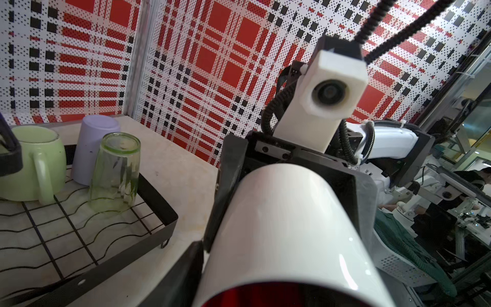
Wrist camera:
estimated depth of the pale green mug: 29.8 cm
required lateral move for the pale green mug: left
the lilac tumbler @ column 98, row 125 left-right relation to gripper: left
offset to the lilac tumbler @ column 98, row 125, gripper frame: left: 30.4 cm, down: 2.4 cm, forward: 27.2 cm
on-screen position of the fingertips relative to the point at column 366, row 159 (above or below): below
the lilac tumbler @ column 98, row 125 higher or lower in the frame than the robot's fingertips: higher
